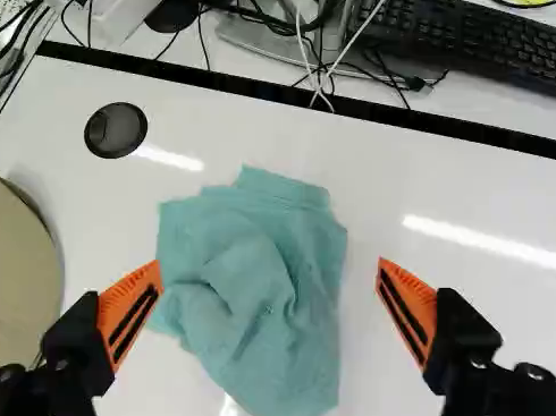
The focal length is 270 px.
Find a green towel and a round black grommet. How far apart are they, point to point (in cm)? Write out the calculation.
Green towel: at (253, 311), depth ≈ 26.1 cm
Round black grommet: at (116, 130), depth ≈ 37.5 cm
Gap across the image ≈ 28.5 cm
Depth gap = 37.5 - 26.1 = 11.4 cm
Total distance = √(gap across the image² + depth gap²) = √(28.5² + 11.4²) = 30.7 cm
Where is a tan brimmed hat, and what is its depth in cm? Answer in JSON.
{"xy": [0, 265], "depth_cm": 30.4}
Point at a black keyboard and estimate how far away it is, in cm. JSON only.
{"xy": [511, 48], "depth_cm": 35.9}
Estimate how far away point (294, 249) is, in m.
0.299
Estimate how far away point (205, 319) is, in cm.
26.9
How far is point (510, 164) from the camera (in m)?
0.350
